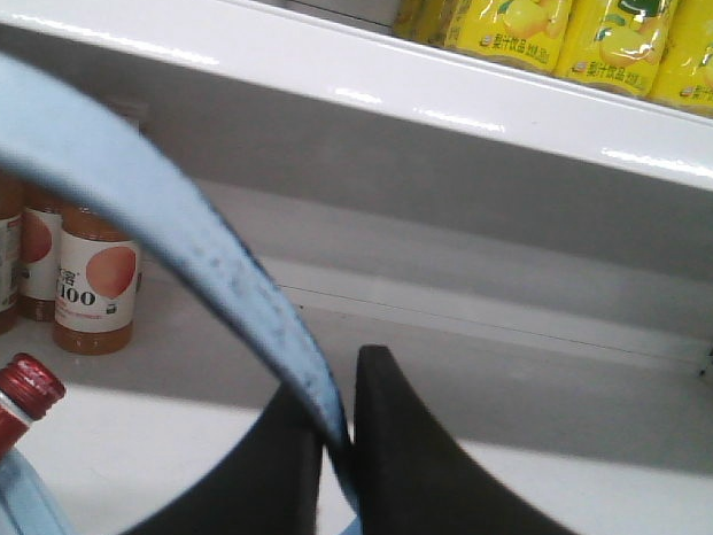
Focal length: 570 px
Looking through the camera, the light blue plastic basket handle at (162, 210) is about 8 centimeters away.
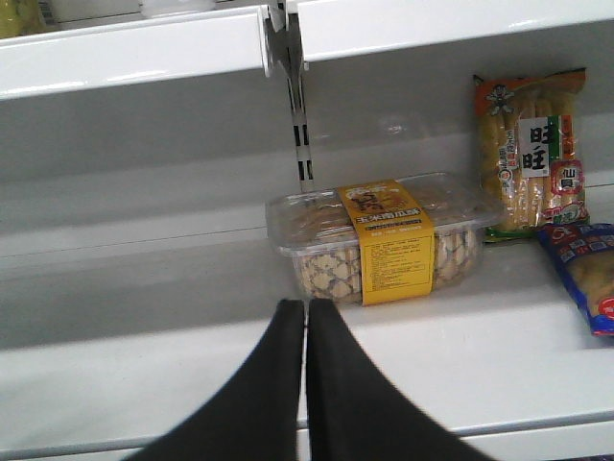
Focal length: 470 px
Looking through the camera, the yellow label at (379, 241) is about 46 centimeters away.
